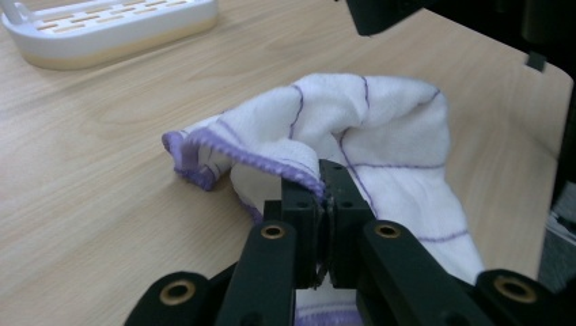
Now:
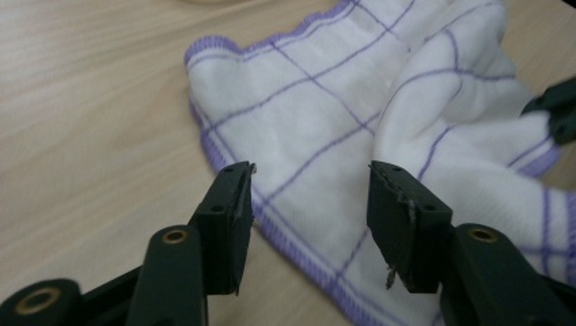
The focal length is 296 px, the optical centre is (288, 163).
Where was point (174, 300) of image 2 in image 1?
on the gripper
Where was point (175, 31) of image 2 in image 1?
[34, 99]
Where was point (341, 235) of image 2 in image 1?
hidden
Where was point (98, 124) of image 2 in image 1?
out of view
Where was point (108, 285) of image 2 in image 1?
on the gripper
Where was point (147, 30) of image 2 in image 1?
[1, 101]
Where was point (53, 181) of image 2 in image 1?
out of view
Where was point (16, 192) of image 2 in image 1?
out of view
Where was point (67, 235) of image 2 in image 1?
out of view
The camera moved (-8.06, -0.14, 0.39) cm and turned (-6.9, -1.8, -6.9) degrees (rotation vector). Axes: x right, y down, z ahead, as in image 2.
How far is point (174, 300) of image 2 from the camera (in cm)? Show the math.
Match in image 1: it moves with the camera, so can't triangulate
Depth by eye ≈ 4.9 cm
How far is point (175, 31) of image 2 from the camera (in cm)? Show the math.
Match in image 1: (34, 99)
Lens distortion: small
Corrected for the turn = (34, 99) rotated by (6.9, 1.8, 6.9) degrees = (52, 32)
Shift in x = 52 − 175 = -123 px
Pixels from centre = 52 − 288 = -236 px
Depth = (focal length × move right − pixels from centre × move ahead) ÷ shift = (296 × (-8.06) − (-236) × 0.39) ÷ (-123) = (-2385.76 − (-92.04)) ÷ (-123) = -2293.72 ÷ (-123) = 18.6 cm
